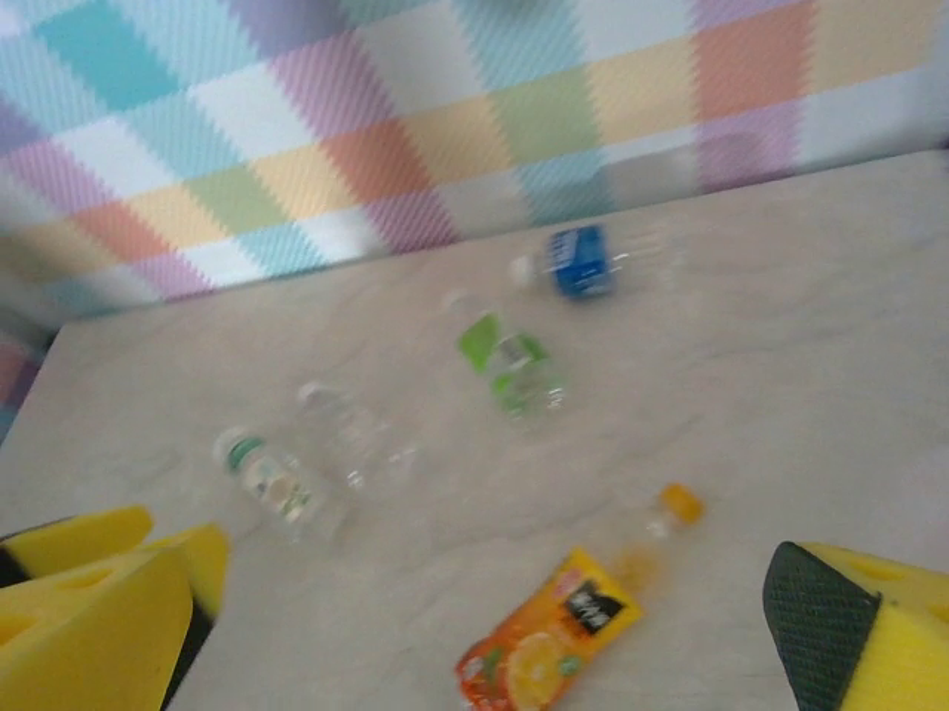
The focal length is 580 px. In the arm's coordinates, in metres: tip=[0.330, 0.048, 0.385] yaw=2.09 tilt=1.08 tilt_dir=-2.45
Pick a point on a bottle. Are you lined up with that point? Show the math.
Bottle: pixel (498, 351)
Where the gripper would land if lowered vertically: (645, 707)
Error right in the picture ~ -0.074 m
Error up in the picture ~ 0.263 m
Picture right, in the arm's axes = (cos(yaw), sin(yaw)) = (cos(2.09), sin(2.09)) = (-0.496, 0.868)
Picture up, in the arm's axes = (-sin(yaw), cos(yaw)) = (-0.868, -0.496)
Move = error right * picture right + error up * picture up = -0.074 * (-0.496, 0.868) + 0.263 * (-0.868, -0.496) = (-0.192, -0.195) m
Goal = tip + move = (0.330, 0.048) + (-0.192, -0.195) = (0.138, -0.147) m
Length of the move = sqrt((-0.192)**2 + (-0.195)**2) = 0.274 m
Lined up (within 0.02 m)? 0.274 >= 0.02, so no
